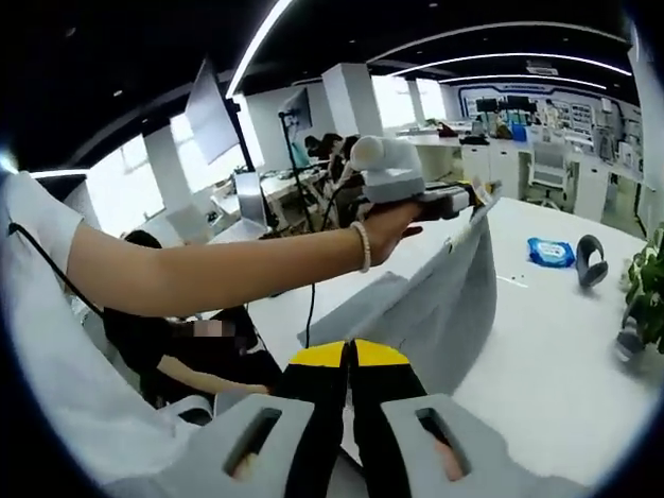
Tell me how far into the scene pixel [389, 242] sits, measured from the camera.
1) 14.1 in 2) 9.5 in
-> 2)
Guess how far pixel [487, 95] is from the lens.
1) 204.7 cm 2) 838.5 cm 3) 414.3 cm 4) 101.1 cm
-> 3)
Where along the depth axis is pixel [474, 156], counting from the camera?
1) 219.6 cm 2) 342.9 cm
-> 1)
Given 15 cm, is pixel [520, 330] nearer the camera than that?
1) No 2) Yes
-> 1)
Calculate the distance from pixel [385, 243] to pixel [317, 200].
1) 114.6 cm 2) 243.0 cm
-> 2)
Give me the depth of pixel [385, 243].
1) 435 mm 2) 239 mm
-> 2)
